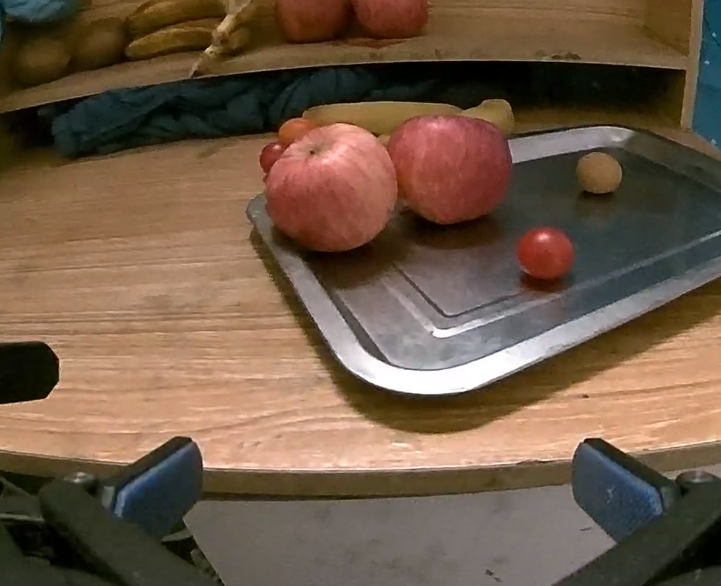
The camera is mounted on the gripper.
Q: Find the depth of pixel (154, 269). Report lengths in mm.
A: 292 mm
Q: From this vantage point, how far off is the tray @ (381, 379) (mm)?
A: 188 mm
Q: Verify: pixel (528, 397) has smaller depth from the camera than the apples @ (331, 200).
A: Yes
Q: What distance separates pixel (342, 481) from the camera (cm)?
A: 17.4 cm
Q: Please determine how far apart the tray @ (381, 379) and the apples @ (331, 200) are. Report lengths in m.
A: 0.100 m
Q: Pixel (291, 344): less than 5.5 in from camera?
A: No
